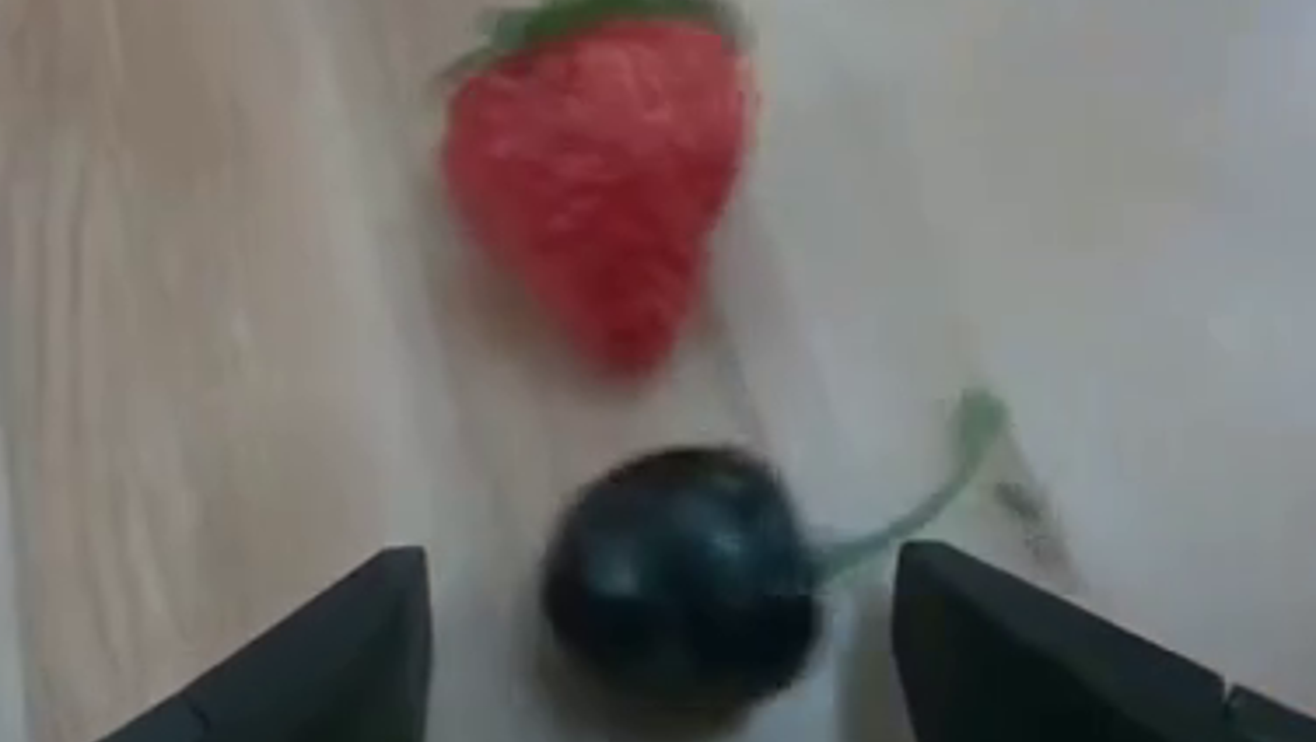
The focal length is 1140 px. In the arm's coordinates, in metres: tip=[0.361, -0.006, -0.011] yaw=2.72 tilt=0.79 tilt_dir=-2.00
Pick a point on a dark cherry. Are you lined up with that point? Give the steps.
Dark cherry: at (677, 589)
Spot straight below the gripper: (668, 582)
Error right in the picture ≈ -0.001 m
Error up in the picture ≈ -0.004 m
Picture right, in the arm's axes = (cos(yaw), sin(yaw)) = (cos(2.72), sin(2.72)) = (-0.912, 0.409)
Picture up, in the arm's axes = (-sin(yaw), cos(yaw)) = (-0.409, -0.912)
Move = error right × picture right + error up × picture up = -0.001 × (-0.912, 0.409) + (-0.004) × (-0.409, -0.912) = (0.003, 0.003) m
New position = tip + move = (0.361, -0.006) + (0.003, 0.003) = (0.364, -0.003) m
Distance to move = √(0.003² + 0.003²) = 0.004 m
Lined up (within 0.02 m)? 0.004 < 0.02, so yes
